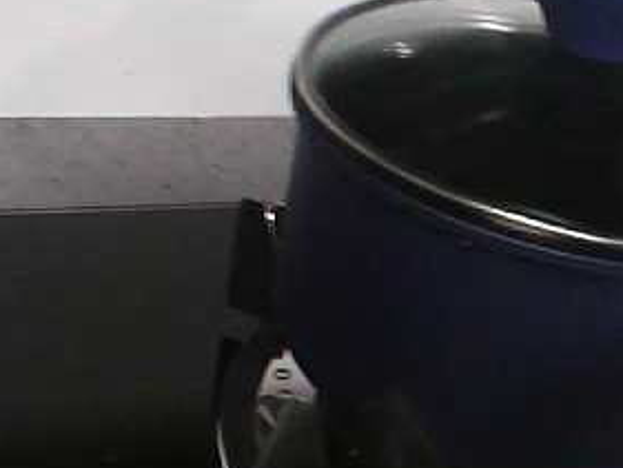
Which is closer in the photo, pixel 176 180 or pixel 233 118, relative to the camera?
pixel 176 180

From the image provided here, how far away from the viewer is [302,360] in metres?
0.325

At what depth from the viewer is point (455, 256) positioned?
0.868 feet

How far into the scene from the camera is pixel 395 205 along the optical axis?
0.268m

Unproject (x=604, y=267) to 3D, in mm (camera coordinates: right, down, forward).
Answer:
(67, 8, 251)

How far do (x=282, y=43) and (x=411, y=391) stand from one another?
12.47 inches

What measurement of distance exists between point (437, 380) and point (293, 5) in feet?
1.046

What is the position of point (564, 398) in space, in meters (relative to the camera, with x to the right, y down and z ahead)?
(0.063, 0.041, 0.274)

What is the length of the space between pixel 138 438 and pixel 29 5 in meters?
0.240

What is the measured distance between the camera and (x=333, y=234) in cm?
29.7

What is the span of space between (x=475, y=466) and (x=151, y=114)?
1.102 feet

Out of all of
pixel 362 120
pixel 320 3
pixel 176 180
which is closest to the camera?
pixel 362 120

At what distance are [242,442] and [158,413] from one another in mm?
40

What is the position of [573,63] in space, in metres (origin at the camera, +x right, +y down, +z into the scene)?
(0.079, -0.052, 0.327)

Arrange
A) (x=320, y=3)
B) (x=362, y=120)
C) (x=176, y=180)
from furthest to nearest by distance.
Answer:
(x=320, y=3) → (x=176, y=180) → (x=362, y=120)

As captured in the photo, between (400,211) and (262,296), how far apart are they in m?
0.153

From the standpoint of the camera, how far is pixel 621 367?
266 millimetres

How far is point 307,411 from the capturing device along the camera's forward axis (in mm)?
111

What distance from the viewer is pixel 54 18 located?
53.2 cm

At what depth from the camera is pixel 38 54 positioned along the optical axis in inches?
21.30

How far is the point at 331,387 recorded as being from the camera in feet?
1.035

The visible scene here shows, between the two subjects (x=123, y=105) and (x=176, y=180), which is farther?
(x=123, y=105)
